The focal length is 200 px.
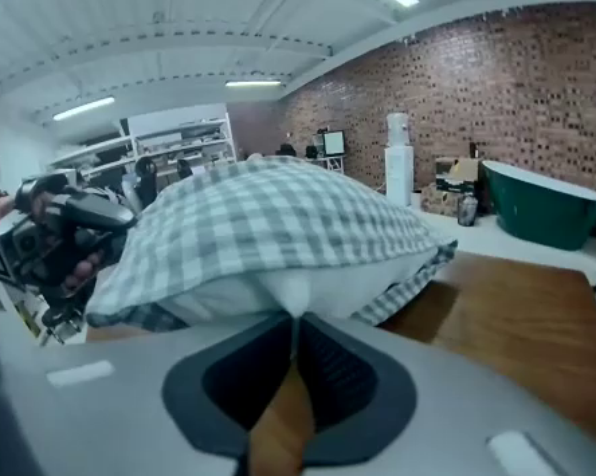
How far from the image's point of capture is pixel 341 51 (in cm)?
267.7

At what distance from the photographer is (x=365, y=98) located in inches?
108.88

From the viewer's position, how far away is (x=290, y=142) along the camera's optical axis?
4.824 m

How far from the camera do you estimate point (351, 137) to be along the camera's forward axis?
3.316 m

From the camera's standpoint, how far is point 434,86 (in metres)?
1.881

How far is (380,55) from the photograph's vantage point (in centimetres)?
222.8

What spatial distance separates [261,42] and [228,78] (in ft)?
4.745

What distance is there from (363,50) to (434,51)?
1213 millimetres

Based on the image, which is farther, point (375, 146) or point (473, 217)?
point (375, 146)

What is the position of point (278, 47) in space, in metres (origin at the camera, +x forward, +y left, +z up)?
(2.483, 0.340, 3.094)

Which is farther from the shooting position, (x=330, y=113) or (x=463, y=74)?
(x=330, y=113)

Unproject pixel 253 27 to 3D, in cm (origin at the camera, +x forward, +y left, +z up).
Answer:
(202.3, 69.1, 305.1)

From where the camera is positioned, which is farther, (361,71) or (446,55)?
(361,71)

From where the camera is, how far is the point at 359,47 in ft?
7.884

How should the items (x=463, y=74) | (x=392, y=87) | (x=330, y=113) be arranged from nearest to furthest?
(x=463, y=74) < (x=392, y=87) < (x=330, y=113)

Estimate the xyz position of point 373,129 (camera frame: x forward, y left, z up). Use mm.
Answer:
(2894, -1240, 1739)

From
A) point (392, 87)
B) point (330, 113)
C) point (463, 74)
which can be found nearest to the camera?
point (463, 74)

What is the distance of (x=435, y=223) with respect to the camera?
6.642 ft

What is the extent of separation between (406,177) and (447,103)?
1119mm

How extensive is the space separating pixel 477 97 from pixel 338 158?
242.6cm

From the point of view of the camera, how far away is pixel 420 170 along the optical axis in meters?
2.529

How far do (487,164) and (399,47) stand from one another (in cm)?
206.5

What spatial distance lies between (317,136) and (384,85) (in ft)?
4.951
